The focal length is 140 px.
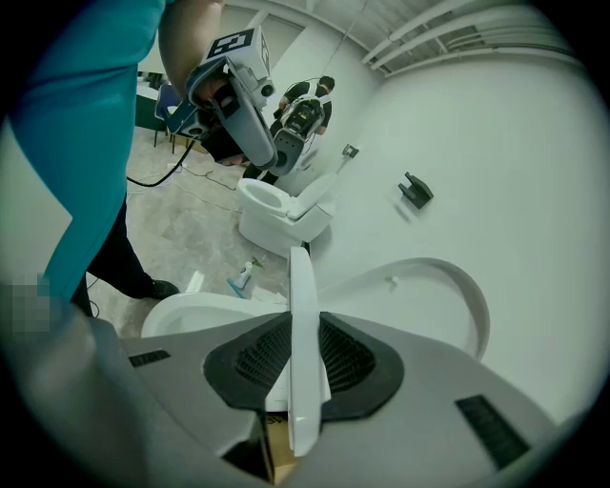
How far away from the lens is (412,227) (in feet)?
1.964

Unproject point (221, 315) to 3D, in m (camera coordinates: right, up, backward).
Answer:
(-0.301, -0.263, -0.430)

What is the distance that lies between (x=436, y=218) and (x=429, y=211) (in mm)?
56

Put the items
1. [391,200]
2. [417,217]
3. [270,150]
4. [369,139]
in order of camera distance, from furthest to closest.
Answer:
[369,139], [391,200], [417,217], [270,150]

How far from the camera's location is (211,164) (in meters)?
1.582

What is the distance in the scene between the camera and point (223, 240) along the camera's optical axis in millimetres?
1055

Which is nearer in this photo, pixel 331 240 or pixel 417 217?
pixel 417 217

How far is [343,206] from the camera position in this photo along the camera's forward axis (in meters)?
1.234

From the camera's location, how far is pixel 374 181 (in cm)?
97.9

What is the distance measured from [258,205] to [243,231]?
35.8 centimetres

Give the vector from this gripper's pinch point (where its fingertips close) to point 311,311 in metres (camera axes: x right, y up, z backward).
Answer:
(0.011, -0.005, -0.007)

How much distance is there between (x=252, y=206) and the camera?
959mm

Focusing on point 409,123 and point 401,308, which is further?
point 409,123

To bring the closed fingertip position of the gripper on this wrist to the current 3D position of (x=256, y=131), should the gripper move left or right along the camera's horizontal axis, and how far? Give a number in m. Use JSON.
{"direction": "left", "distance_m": 0.041}

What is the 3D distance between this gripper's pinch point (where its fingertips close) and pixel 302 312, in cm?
0.9

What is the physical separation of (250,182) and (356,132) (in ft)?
5.175

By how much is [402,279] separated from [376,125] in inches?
66.55

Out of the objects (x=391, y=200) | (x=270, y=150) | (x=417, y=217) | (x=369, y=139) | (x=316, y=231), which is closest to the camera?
(x=270, y=150)

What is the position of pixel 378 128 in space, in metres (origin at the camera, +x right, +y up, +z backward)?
(0.745, 1.175, -1.159)

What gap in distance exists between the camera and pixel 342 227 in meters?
1.122

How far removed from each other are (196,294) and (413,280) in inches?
25.78

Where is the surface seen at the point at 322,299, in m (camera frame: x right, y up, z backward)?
(0.057, -0.208, -0.490)

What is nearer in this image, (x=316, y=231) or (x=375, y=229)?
(x=375, y=229)

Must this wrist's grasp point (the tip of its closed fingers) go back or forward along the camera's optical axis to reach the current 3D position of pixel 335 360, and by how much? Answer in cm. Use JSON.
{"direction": "back", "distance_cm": 3.2}

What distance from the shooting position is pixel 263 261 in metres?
1.162

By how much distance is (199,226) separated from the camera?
3.261 feet

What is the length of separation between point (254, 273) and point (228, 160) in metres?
0.990
